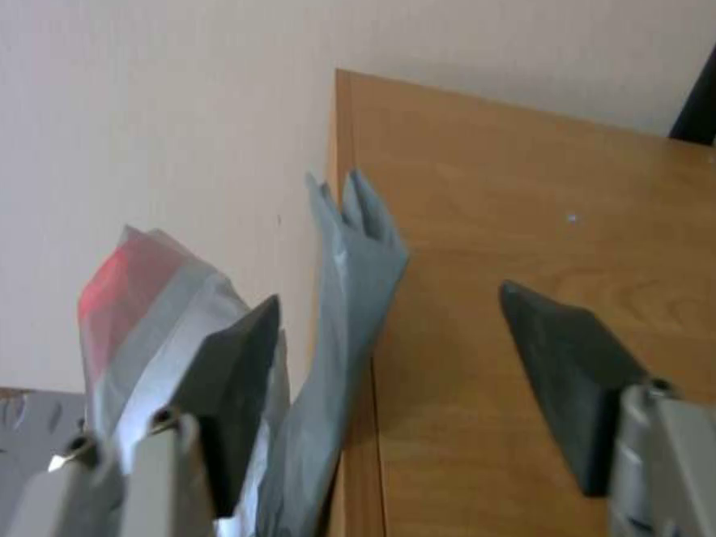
Question: which is nearer, the spot at (84, 225) or the spot at (236, 41)
Tell me briefly.
Answer: the spot at (236, 41)

Question: i need the depth for the spot at (641, 120)
A rough figure will do. Tell me briefly.
Answer: Depth: 460 mm.

Question: Which is closest to the camera between the spot at (633, 334) and the spot at (31, 378)? Tell me briefly.
Answer: The spot at (633, 334) is nearer.

Question: What's the camera's distance to the spot at (519, 504)? A rough figure will do. Tell me briefly.
Answer: Looks like 131 mm.

Question: What distance separates the spot at (238, 252) from the camera? A rough figure will do. Tell me briefly.
Answer: I'd estimate 494 mm.

